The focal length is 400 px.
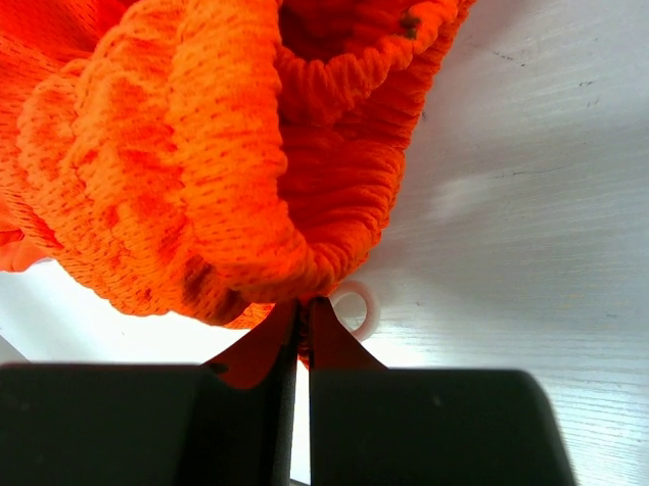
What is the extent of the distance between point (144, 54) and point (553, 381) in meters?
0.180

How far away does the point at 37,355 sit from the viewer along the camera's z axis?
23.72 inches

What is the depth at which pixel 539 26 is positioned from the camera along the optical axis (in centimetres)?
9.4

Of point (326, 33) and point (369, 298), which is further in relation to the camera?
point (369, 298)

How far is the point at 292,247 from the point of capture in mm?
101

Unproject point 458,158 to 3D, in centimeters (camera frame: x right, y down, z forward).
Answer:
(4.1, -2.6, 12.3)

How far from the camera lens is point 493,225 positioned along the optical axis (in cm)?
13.1

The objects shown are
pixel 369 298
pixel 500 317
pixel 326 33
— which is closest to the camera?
pixel 326 33

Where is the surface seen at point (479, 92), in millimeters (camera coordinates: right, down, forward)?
(42, -41, 109)

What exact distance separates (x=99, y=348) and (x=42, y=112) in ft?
1.265

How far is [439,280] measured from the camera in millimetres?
155

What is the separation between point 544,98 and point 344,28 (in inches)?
2.14

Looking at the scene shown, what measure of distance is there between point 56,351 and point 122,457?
0.618m

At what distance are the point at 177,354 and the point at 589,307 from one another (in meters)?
0.288

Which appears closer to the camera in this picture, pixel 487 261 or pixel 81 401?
pixel 81 401

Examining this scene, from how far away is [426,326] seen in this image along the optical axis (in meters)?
0.174

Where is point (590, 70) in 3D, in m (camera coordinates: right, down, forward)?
(0.064, -0.041, 0.095)

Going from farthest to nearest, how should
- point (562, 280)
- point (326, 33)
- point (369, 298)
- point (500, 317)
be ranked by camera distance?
point (369, 298) → point (500, 317) → point (562, 280) → point (326, 33)

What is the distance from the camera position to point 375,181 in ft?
0.397

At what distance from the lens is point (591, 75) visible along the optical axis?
0.314ft

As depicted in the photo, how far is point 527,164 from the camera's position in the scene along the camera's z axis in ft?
0.375

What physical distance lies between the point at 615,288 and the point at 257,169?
117 millimetres

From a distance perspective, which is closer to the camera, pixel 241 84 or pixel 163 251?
pixel 241 84
